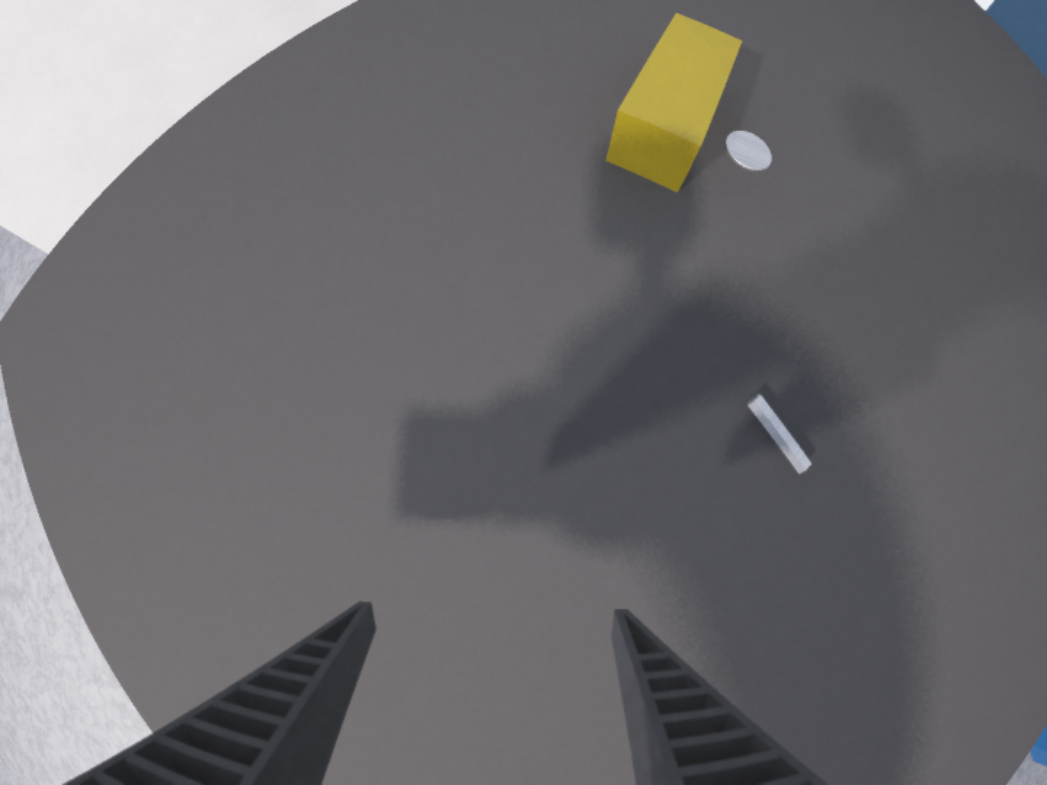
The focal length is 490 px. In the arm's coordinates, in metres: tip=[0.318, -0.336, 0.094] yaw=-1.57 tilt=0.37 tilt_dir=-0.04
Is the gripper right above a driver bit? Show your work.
Driver bit: at (778, 433)
Going straight down, the gripper lands at: (500, 584)
Offset right in the image ≈ 0.109 m
Offset up in the image ≈ 0.055 m
Image right, in the arm's axes = (cos(yaw), sin(yaw)) = (cos(-1.57), sin(-1.57)) = (0.001, -1.000)
Image up, in the arm's axes = (-sin(yaw), cos(yaw)) = (1.000, 0.001)
Move = offset right * image right + offset up * image up = 0.109 * (0.001, -1.000) + 0.055 * (1.000, 0.001) = (0.055, -0.109) m
New position = tip + move = (0.318, -0.336) + (0.055, -0.109) = (0.373, -0.445) m
Length of the move = sqrt(0.055^2 + (-0.109)^2) = 0.122 m
Lined up (within 0.02 m)? 0.122 >= 0.02, so no
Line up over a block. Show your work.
Block: at (672, 102)
Going straight down, the gripper lands at: (500, 584)
Offset right in the image ≈ 0.069 m
Offset up in the image ≈ 0.188 m
Image right, in the arm's axes = (cos(yaw), sin(yaw)) = (cos(-1.57), sin(-1.57)) = (0.001, -1.000)
Image up, in the arm's axes = (-sin(yaw), cos(yaw)) = (1.000, 0.001)
Move = offset right * image right + offset up * image up = 0.069 * (0.001, -1.000) + 0.188 * (1.000, 0.001) = (0.188, -0.069) m
New position = tip + move = (0.318, -0.336) + (0.188, -0.069) = (0.506, -0.405) m
Length of the move = sqrt(0.188^2 + (-0.069)^2) = 0.200 m
Lined up before moving (within 0.02 m)? 0.200 >= 0.02, so no
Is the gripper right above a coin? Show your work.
Coin: at (748, 151)
Going straight down, the gripper lands at: (500, 584)
Offset right in the image ≈ 0.119 m
Offset up in the image ≈ 0.194 m
Image right, in the arm's axes = (cos(yaw), sin(yaw)) = (cos(-1.57), sin(-1.57)) = (0.001, -1.000)
Image up, in the arm's axes = (-sin(yaw), cos(yaw)) = (1.000, 0.001)
Move = offset right * image right + offset up * image up = 0.119 * (0.001, -1.000) + 0.194 * (1.000, 0.001) = (0.194, -0.119) m
New position = tip + move = (0.318, -0.336) + (0.194, -0.119) = (0.512, -0.455) m
Length of the move = sqrt(0.194^2 + (-0.119)^2) = 0.228 m
Lined up (within 0.02 m)? 0.228 >= 0.02, so no
